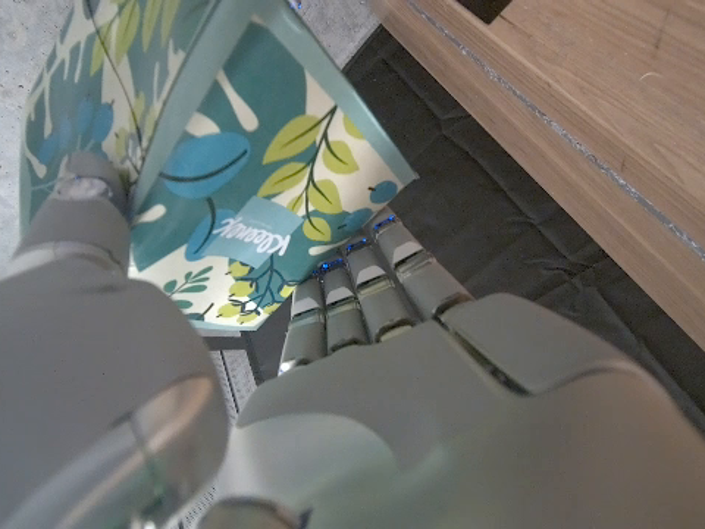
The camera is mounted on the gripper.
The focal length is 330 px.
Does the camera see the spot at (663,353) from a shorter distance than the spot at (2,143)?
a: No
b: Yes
b: Yes
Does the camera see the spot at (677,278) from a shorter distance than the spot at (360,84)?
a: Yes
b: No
a: Yes
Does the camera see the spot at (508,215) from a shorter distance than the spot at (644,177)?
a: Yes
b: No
b: No
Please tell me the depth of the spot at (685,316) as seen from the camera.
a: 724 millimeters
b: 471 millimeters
b: 471 millimeters
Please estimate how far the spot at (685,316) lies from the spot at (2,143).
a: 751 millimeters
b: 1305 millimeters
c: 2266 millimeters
b: 1305 millimeters
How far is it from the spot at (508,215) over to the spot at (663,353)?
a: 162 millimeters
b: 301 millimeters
b: 301 millimeters
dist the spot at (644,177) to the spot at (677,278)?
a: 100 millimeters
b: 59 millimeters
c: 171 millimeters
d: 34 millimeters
c: 171 millimeters
